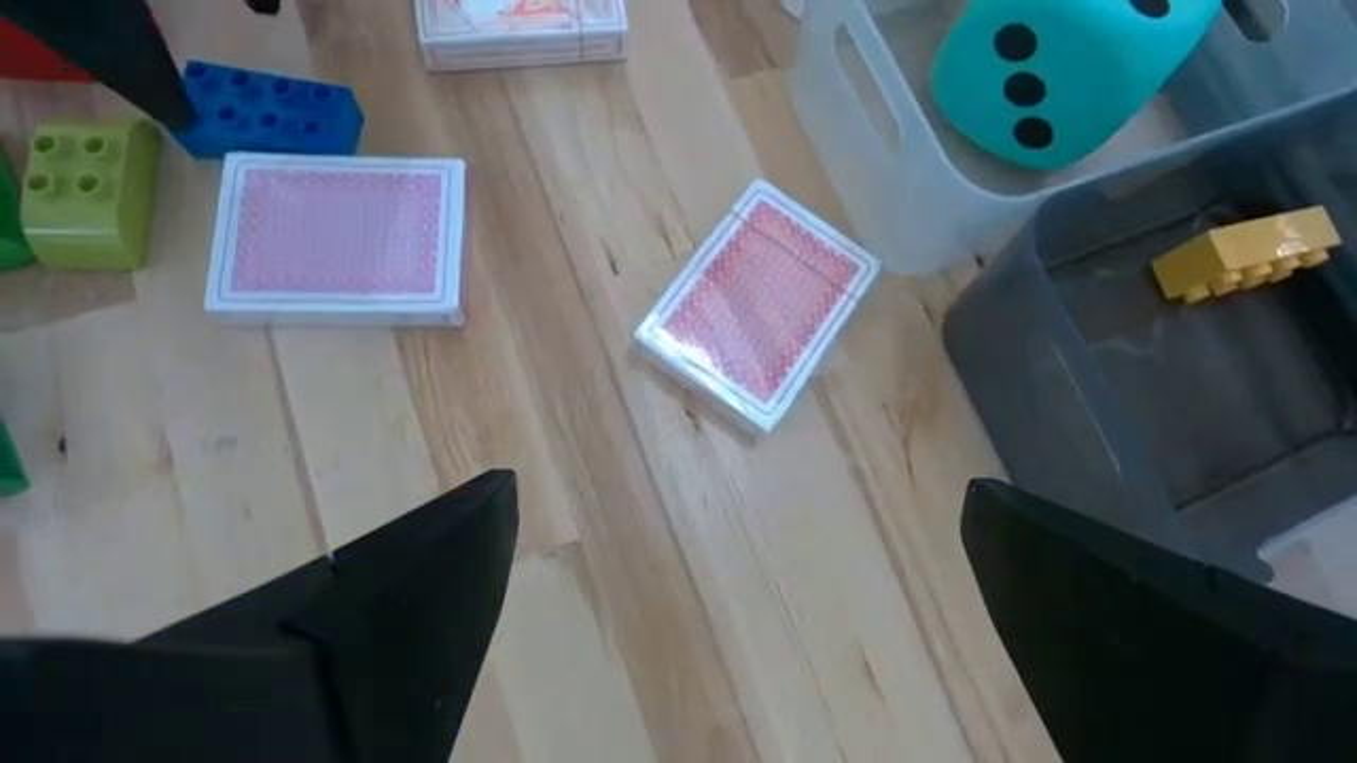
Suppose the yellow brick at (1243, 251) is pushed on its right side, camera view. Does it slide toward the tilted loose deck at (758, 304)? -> yes
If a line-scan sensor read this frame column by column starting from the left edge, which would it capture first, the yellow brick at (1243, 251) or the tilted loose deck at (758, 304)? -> the tilted loose deck
